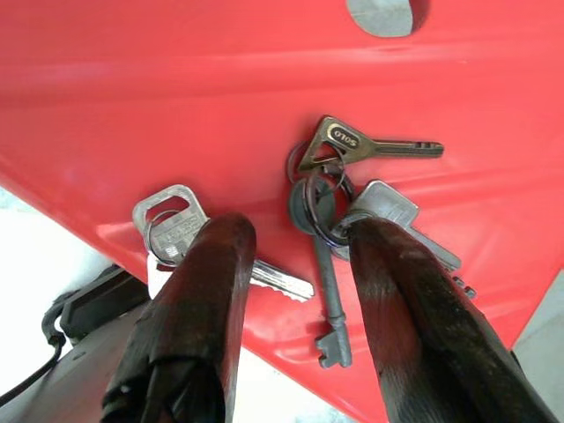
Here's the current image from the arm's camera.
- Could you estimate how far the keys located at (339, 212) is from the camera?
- The camera is 0.121 metres from the keys located at (339, 212).
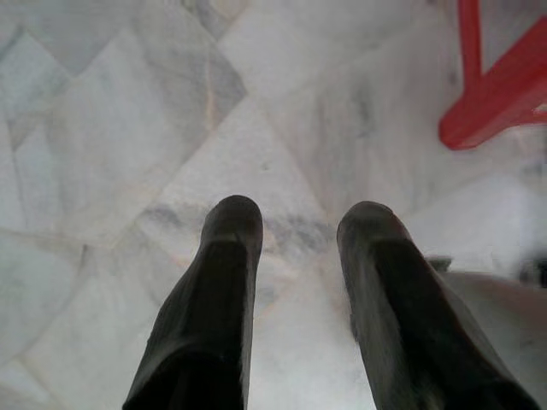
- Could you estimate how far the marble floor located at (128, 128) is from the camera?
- The camera is 0.732 metres from the marble floor located at (128, 128).
